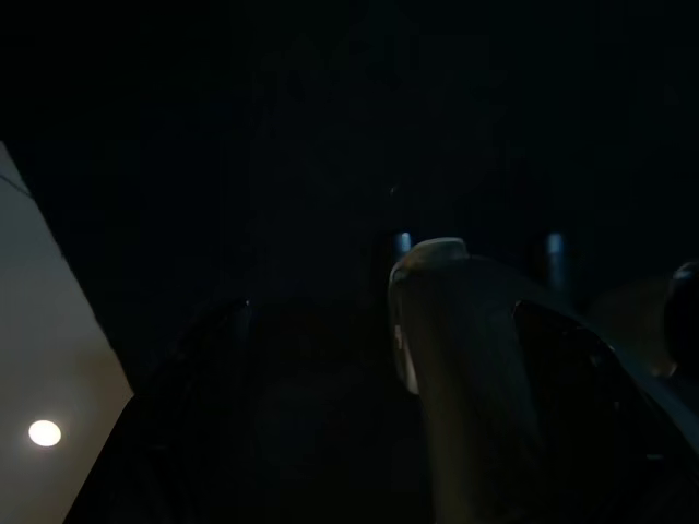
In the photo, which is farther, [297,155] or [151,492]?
[297,155]

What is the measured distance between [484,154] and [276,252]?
0.332m

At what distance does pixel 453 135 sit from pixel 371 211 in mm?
154

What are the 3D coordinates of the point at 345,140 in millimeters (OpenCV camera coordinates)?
(-8, -175, 632)

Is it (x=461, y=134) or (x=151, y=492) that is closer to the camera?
(x=151, y=492)

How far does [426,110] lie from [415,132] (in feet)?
0.106

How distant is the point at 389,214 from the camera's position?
2.104 feet

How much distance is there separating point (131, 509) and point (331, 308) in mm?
615

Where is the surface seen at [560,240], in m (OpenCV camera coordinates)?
(0.301, -0.033, 0.633)

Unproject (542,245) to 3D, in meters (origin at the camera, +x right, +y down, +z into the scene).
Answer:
(0.274, -0.026, 0.635)

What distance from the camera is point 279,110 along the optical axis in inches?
24.83

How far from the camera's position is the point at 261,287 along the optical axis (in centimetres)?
68.0

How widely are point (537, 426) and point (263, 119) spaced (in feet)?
1.979

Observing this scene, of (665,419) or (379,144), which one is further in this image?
(379,144)

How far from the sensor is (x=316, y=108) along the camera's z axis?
0.621 m

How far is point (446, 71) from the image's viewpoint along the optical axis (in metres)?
0.596

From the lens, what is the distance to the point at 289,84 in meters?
0.623

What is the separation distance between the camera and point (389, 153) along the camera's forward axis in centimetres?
62.3

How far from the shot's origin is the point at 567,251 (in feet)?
2.074

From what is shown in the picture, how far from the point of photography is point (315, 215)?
0.659 metres

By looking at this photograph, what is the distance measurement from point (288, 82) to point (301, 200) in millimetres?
166
